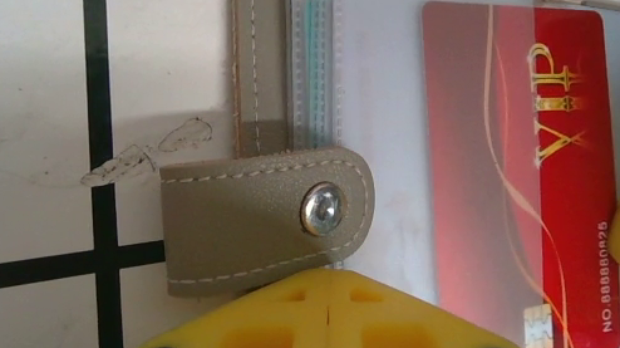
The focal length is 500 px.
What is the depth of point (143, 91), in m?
0.09
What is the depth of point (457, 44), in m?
0.11
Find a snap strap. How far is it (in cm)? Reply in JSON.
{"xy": [262, 216], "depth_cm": 8.3}
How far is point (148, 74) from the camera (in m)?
0.09
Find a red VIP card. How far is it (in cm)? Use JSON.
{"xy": [537, 174], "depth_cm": 11.6}
